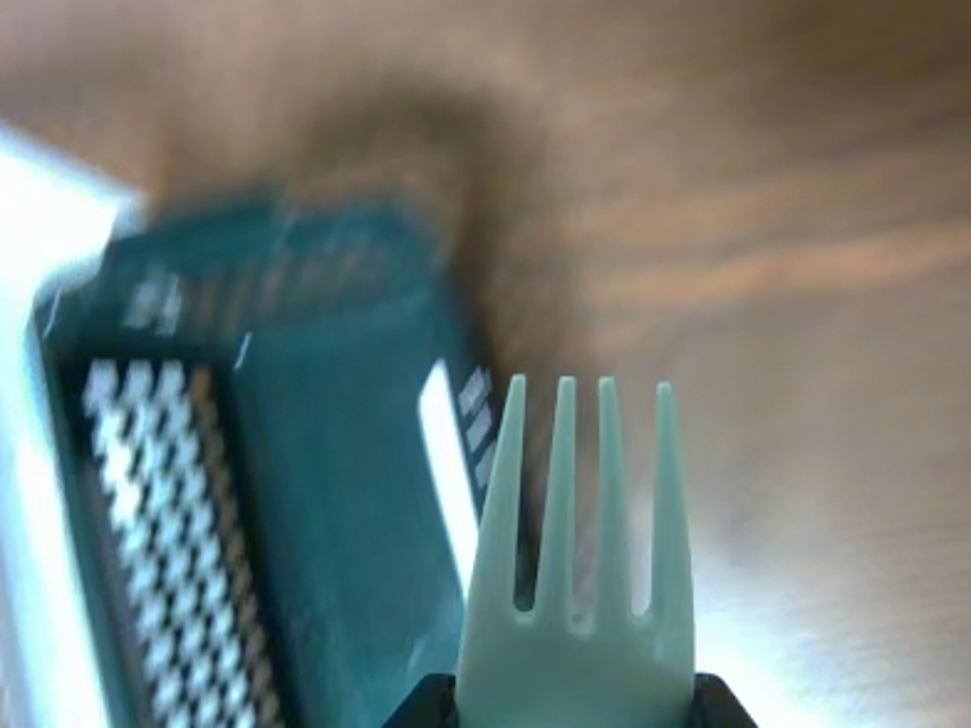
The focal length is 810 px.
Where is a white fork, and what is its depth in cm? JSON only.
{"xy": [575, 694], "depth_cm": 8.5}
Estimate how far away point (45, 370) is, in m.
0.233
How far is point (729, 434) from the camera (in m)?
0.286
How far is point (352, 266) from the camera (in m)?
0.283
